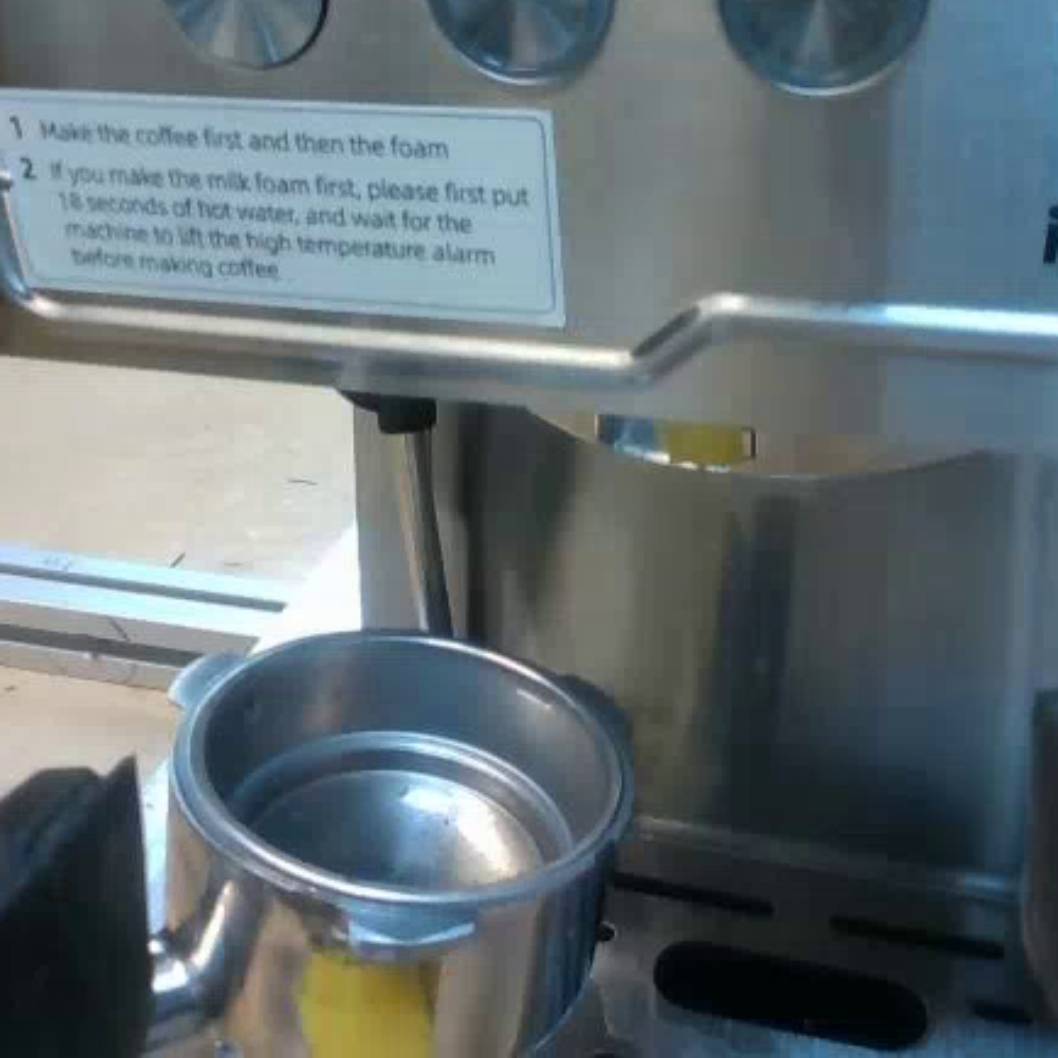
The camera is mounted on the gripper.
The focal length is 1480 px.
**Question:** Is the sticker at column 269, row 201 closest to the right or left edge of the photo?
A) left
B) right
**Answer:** A) left

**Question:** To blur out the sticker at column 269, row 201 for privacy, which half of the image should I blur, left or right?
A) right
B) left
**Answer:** B) left

